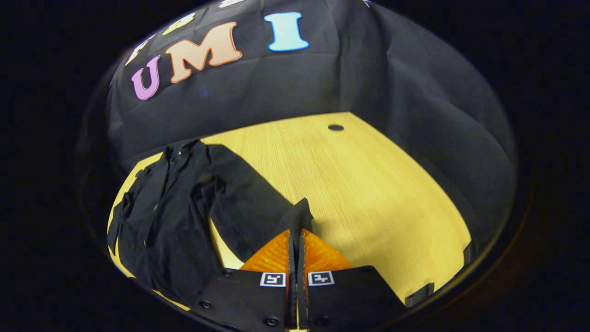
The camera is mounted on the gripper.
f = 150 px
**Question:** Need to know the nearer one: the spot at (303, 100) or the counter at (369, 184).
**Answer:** The counter at (369, 184).

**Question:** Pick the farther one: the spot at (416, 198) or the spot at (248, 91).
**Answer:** The spot at (248, 91).

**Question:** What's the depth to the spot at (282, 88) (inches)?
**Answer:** Roughly 20.6 inches.

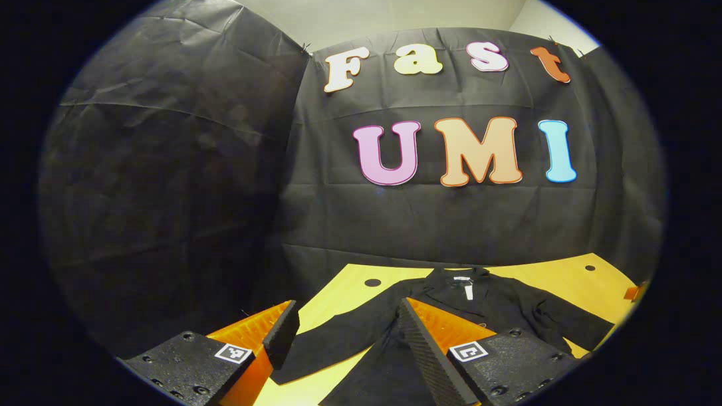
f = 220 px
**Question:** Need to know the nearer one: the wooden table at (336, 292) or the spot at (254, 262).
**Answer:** The wooden table at (336, 292).

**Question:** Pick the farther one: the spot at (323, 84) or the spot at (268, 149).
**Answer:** The spot at (323, 84).

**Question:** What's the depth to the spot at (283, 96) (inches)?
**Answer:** Roughly 34.6 inches.

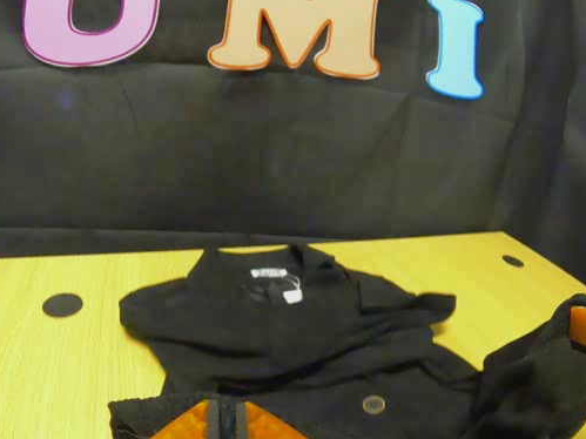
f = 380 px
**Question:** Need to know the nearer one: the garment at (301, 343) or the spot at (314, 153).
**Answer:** The garment at (301, 343).

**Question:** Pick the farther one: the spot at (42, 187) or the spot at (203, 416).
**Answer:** The spot at (42, 187).

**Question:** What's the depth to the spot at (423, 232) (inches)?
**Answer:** Roughly 33.2 inches.

